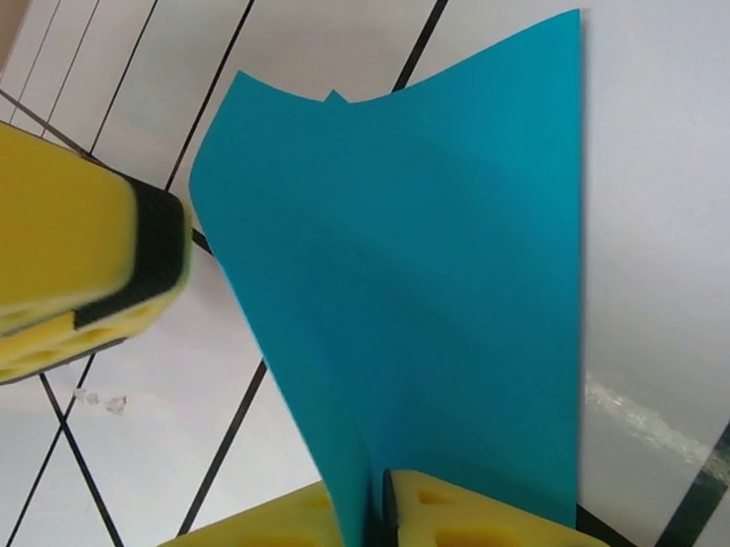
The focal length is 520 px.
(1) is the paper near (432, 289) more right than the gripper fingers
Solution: Yes
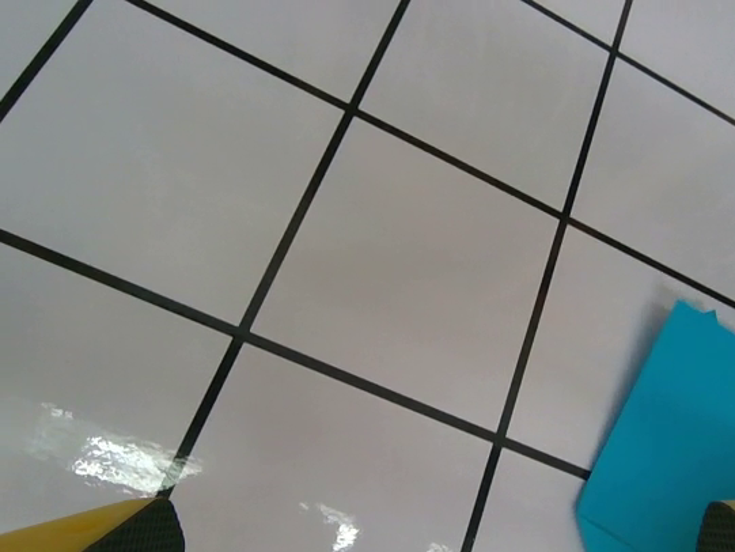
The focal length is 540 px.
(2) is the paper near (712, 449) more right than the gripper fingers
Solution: Yes
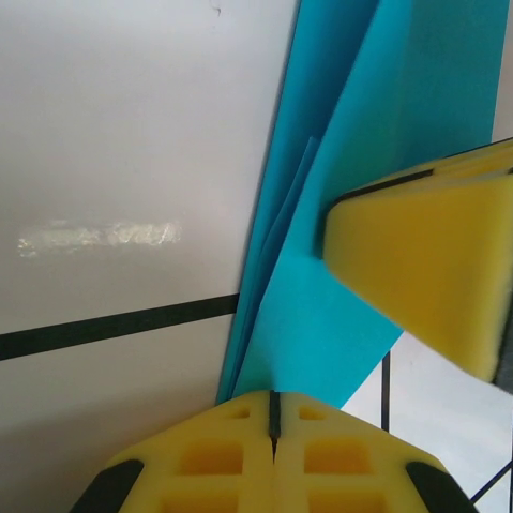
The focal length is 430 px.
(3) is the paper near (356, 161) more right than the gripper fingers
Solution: Yes
